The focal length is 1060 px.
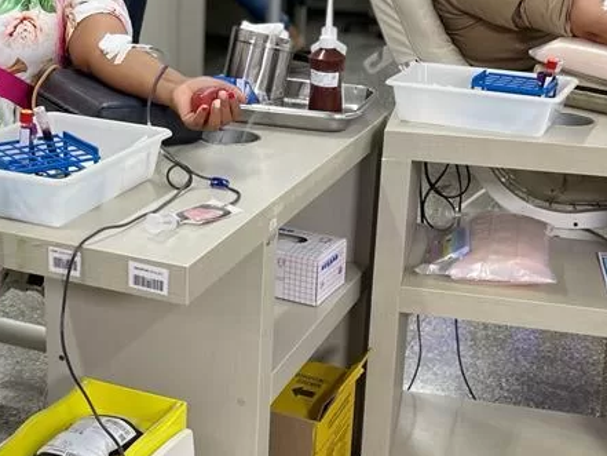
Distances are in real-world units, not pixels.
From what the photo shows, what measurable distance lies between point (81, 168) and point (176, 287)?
0.23 meters

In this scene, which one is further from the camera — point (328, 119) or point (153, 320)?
point (328, 119)

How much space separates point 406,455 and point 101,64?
839mm

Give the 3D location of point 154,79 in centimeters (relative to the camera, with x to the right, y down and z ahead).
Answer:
(-21, -21, 146)

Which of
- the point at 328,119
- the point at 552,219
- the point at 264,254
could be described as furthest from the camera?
the point at 552,219

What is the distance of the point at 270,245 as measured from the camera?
49.3 inches

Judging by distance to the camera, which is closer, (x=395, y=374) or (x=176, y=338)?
(x=176, y=338)

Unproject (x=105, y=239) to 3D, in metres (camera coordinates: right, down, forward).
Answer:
(-0.21, 0.01, 1.09)

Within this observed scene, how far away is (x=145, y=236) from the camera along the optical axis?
1.10 metres

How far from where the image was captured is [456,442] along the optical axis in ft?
6.19

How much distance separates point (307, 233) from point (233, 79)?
0.28 m

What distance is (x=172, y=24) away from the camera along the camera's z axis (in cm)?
464

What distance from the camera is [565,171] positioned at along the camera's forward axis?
153 cm

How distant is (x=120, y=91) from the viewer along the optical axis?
58.8 inches

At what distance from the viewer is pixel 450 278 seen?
1.71m

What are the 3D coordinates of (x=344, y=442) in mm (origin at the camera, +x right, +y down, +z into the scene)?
(65, 346, 1717)

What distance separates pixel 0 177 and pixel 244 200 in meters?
0.28

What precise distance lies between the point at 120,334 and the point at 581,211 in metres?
0.91

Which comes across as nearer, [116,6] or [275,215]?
[275,215]

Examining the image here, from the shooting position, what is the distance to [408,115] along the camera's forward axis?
1620 mm

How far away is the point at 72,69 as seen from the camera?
1.62 meters

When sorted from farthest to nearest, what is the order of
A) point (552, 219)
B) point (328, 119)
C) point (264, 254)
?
point (552, 219) → point (328, 119) → point (264, 254)

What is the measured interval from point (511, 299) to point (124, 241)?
0.75 meters
